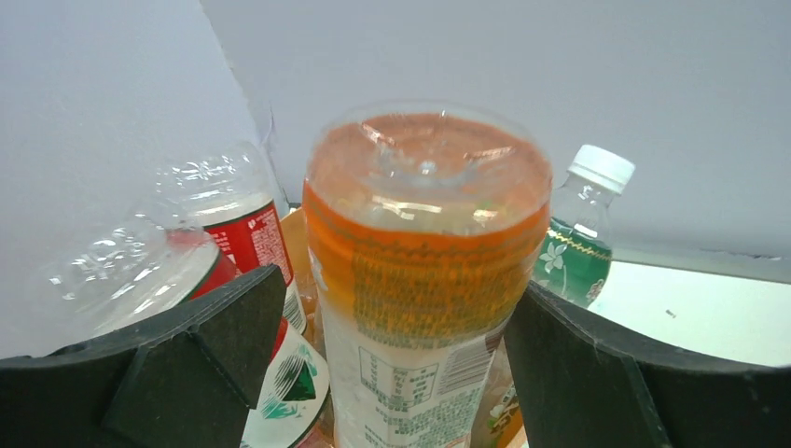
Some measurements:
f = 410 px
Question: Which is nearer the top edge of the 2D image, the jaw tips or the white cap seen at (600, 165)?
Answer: The white cap seen at (600, 165).

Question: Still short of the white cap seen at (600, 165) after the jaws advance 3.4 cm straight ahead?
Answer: Yes.

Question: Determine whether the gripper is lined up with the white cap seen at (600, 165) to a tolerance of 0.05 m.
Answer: No.

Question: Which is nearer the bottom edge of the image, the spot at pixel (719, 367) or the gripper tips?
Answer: The spot at pixel (719, 367).

